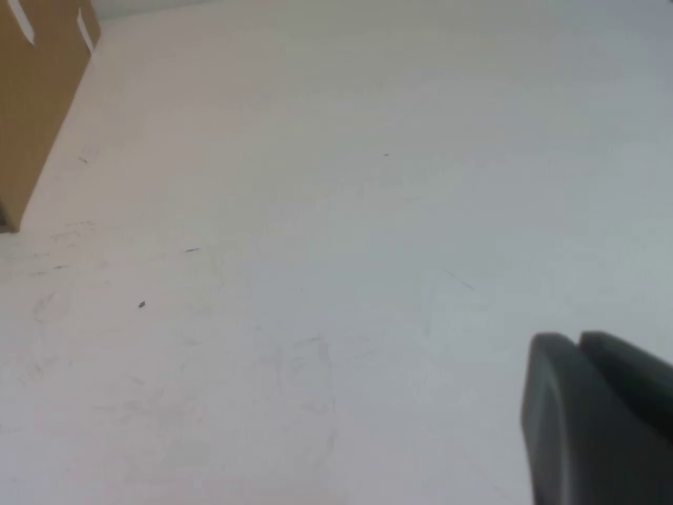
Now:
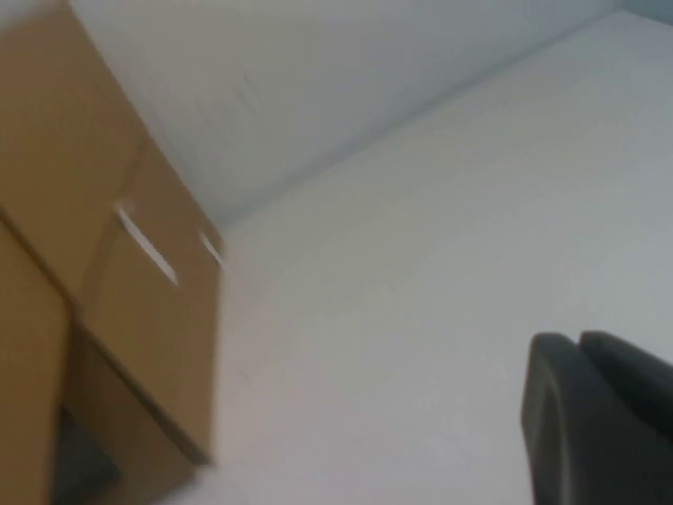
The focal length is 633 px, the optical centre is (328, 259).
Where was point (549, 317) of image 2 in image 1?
[428, 199]
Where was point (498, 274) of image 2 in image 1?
[391, 148]
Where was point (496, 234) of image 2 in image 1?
[399, 110]
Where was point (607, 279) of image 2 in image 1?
[493, 178]
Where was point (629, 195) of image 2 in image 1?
[536, 108]
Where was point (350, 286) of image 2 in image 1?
[233, 121]
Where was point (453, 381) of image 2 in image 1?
[317, 236]
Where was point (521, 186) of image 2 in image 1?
[436, 72]
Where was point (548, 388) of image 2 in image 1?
on the gripper
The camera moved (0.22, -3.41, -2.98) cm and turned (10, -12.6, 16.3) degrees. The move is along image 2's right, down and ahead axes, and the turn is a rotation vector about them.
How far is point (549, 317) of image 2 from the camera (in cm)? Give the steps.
In image 1: (428, 199)
Lens distortion: small
With the camera's turn undone = (428, 199) rotated by (-10, 12.6, -16.3) degrees = (569, 261)
Disparity in y = 261 - 317 = -56 px
Pixels from centre = 261 - 259 = 2 px
Depth = (focal length · move down - pixels from centre · move ahead) / disparity = (633 · (-3.41) - 2 · (-2.98)) / (-56) = (-2158.53 - (-5.96)) / (-56) = -2152.57 / (-56) = 38.4 cm
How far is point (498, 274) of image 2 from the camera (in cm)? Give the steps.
In image 1: (391, 148)
Lens distortion: small
With the camera's turn undone = (391, 148) rotated by (-10, 12.6, -16.3) degrees = (514, 223)
Disparity in y = 223 - 274 = -51 px
Pixels from centre = 223 - 259 = -36 px
Depth = (focal length · move down - pixels from centre · move ahead) / disparity = (633 · (-3.41) - (-36) · (-2.98)) / (-51) = (-2158.53 - 107.28) / (-51) = -2265.81 / (-51) = 44.4 cm
